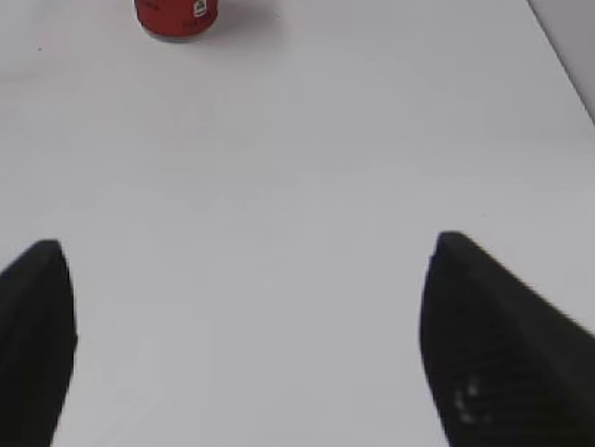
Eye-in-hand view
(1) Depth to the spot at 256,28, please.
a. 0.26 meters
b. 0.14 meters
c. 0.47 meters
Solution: c
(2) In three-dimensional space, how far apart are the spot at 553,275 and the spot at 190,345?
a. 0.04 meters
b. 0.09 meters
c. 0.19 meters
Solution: c
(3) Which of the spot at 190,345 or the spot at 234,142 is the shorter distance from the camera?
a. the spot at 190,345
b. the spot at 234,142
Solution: a
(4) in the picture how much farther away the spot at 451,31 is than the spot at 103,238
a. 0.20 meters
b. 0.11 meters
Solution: b
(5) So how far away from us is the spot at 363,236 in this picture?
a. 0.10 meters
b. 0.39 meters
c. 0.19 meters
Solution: b
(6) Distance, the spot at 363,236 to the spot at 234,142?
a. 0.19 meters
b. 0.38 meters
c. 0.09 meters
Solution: c
